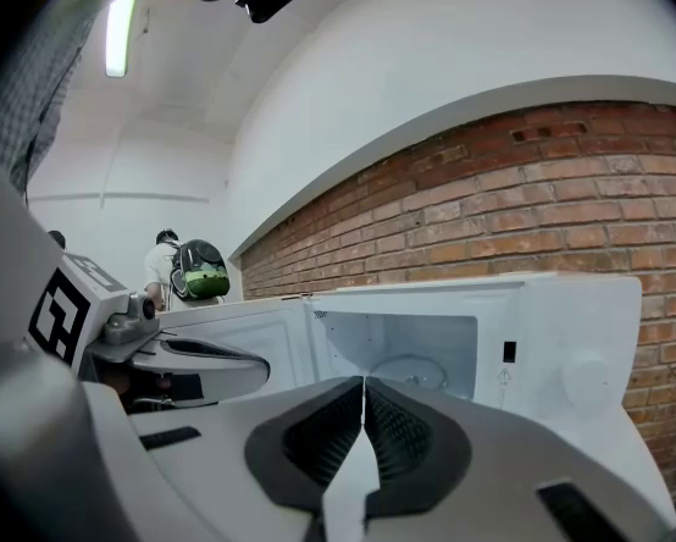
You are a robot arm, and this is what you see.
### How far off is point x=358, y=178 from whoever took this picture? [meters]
0.722 meters

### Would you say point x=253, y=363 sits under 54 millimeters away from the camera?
nope

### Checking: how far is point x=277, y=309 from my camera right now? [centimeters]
32.2 centimeters

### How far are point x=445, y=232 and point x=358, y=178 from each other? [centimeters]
43.3 centimeters

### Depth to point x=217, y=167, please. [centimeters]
208.7 centimeters

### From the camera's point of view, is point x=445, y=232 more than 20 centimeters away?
yep

